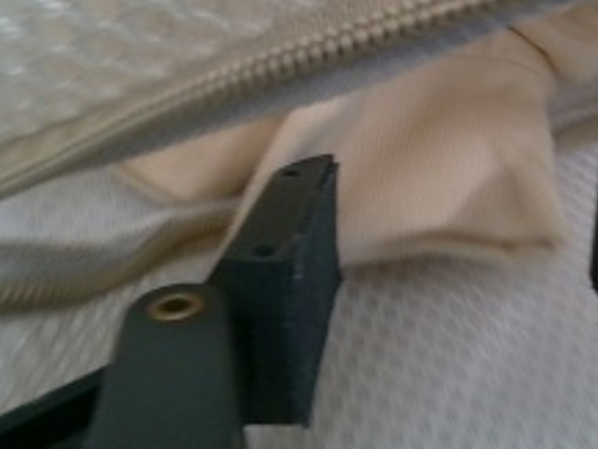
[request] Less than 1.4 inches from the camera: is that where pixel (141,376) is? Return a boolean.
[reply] false
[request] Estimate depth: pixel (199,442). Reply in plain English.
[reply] I'd estimate 2.3 inches.
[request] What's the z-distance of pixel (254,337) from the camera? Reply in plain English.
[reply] The depth is 3.2 inches.
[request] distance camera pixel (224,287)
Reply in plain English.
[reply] That's 3.0 inches.
